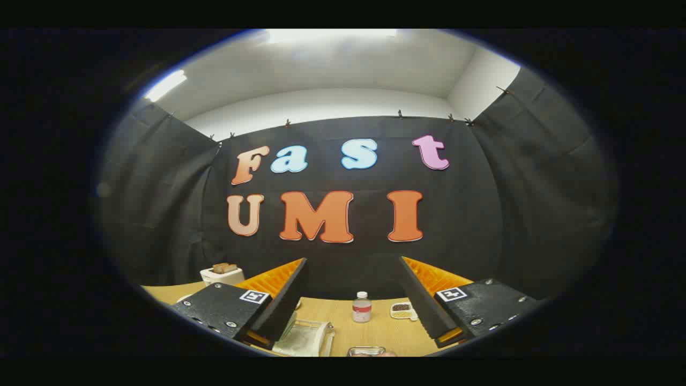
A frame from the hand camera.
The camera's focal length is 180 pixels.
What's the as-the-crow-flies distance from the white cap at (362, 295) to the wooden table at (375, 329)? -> 13.3 centimetres
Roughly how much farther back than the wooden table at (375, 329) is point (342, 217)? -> 32.7 centimetres
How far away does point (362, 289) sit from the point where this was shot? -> 59.7 centimetres
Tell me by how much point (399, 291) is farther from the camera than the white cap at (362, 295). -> 16.2 centimetres
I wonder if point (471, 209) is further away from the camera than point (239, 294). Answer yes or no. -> yes
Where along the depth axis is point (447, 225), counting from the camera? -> 62.2 centimetres
